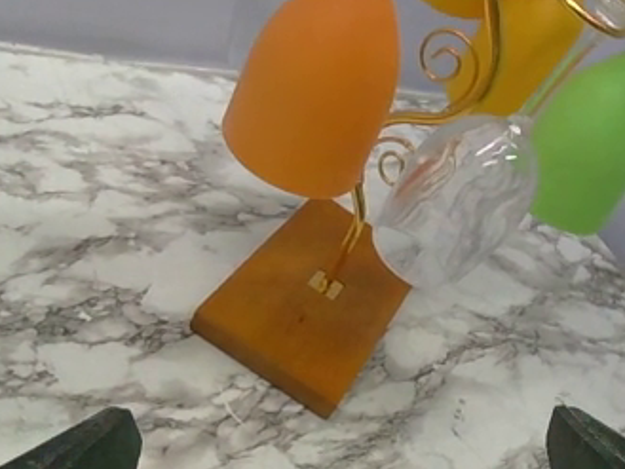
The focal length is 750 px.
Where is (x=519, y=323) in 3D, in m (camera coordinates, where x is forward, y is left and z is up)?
(0.702, -0.200, -0.086)

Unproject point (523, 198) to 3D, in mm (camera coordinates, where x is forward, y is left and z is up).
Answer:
(393, -112, 19)

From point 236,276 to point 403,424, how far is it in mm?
169

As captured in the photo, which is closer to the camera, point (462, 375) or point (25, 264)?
point (25, 264)

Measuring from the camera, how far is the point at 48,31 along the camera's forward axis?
0.728 m

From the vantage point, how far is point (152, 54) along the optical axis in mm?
787

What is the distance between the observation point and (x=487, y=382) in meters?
0.621

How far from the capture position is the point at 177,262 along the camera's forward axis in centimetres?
58.5

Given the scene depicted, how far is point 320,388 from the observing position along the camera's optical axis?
0.515 metres

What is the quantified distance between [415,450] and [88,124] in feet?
1.278

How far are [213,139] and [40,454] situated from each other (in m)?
0.624

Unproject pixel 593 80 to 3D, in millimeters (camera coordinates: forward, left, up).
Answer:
(452, -171, 93)

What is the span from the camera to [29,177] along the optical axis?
1.942 ft

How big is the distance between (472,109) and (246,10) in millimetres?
151

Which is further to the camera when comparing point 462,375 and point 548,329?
point 548,329

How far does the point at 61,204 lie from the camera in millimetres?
584

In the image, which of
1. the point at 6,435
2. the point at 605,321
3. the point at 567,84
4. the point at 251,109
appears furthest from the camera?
the point at 605,321

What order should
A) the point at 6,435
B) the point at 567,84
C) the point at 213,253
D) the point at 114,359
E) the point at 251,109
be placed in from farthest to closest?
the point at 213,253, the point at 114,359, the point at 567,84, the point at 6,435, the point at 251,109

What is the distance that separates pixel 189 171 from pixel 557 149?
1.099 feet

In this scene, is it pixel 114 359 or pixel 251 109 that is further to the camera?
pixel 114 359

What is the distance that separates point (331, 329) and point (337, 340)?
1.1cm

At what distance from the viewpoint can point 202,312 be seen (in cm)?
52.8

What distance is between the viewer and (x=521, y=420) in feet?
1.979
